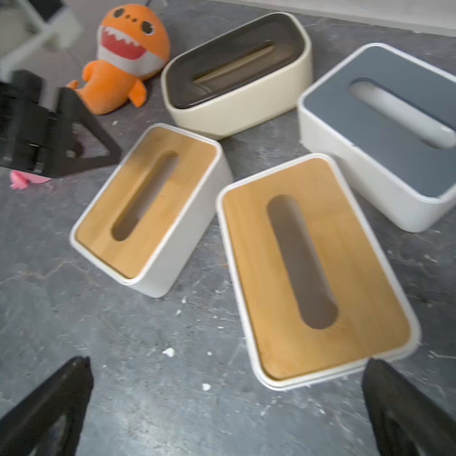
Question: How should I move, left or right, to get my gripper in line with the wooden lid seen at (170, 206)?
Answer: left

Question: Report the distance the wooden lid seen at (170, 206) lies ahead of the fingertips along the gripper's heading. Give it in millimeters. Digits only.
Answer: 221

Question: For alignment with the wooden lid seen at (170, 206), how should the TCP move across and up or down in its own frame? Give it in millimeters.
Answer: left by 71 and down by 49

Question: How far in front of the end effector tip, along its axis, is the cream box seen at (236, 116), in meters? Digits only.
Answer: 0.321

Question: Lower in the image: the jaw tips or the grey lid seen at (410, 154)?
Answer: the jaw tips

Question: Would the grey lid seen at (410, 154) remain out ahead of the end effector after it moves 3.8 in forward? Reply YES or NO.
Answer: YES

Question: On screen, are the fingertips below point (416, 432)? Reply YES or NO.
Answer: NO

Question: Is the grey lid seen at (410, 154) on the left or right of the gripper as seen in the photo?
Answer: right

